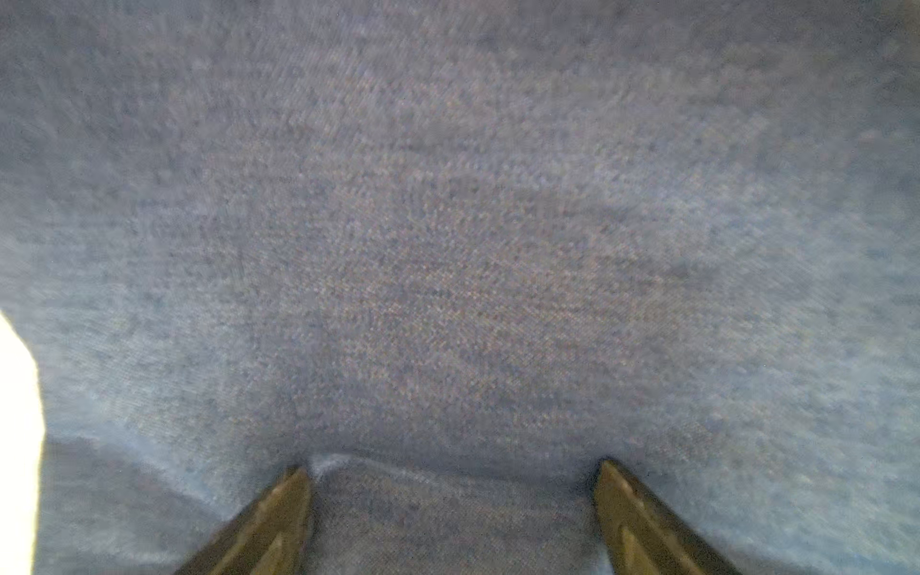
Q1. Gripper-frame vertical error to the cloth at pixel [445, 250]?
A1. Shift 5.9 cm up.

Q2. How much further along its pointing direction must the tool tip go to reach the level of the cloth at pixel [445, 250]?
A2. Around 2.1 cm forward.

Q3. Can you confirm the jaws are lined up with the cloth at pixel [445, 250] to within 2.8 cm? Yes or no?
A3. no

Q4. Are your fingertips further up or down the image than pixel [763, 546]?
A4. In the image, the fingertips appear further up.

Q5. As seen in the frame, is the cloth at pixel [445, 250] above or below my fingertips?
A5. In the frame, the cloth at pixel [445, 250] is above the fingertips.

